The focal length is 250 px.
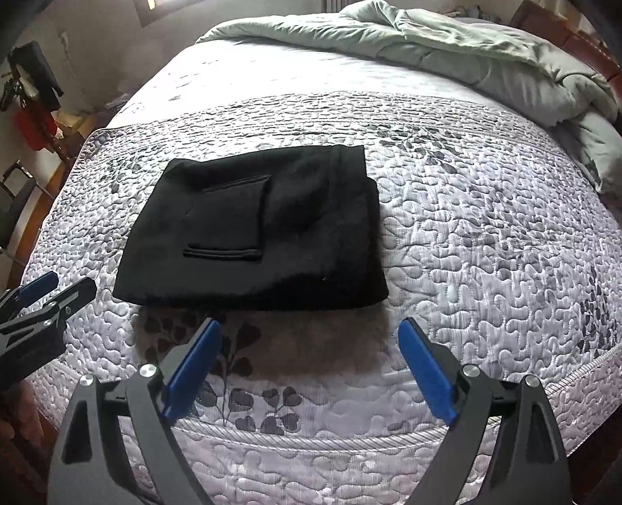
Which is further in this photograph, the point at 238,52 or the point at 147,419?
the point at 238,52

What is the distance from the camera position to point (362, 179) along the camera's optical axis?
224mm

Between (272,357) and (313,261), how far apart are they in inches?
4.04

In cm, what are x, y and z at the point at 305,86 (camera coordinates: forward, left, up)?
(51.5, 1.3, 42.0)

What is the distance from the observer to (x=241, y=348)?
0.734 feet

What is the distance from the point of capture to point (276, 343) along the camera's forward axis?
0.226 metres

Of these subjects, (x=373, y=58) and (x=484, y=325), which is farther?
(x=373, y=58)

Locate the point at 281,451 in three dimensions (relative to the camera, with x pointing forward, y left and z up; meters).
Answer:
(0.176, 0.028, -0.190)

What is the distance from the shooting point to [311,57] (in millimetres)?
644

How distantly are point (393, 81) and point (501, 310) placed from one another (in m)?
0.611

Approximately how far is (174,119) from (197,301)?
0.543 metres

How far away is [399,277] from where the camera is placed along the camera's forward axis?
9.73 inches

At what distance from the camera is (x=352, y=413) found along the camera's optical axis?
194mm

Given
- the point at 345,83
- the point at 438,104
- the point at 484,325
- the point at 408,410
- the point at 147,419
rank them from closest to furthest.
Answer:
1. the point at 147,419
2. the point at 408,410
3. the point at 484,325
4. the point at 438,104
5. the point at 345,83

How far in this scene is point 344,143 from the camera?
14.39 inches

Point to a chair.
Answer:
(10, 202)

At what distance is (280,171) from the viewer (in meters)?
0.252

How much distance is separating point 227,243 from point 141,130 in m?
0.561
